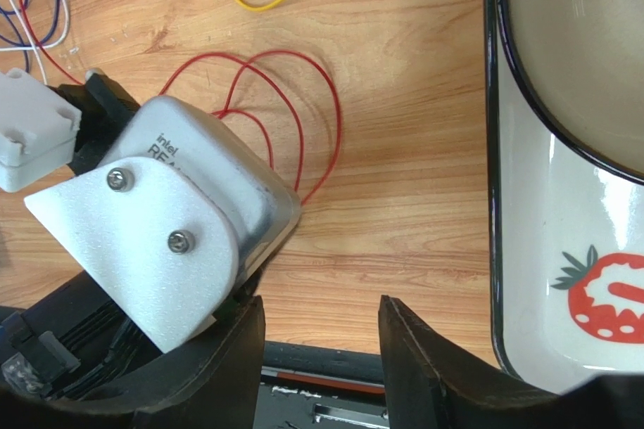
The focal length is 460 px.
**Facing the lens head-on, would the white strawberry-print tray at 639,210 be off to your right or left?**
left

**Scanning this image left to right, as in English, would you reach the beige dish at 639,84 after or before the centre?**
after

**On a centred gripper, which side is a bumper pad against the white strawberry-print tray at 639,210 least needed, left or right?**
left

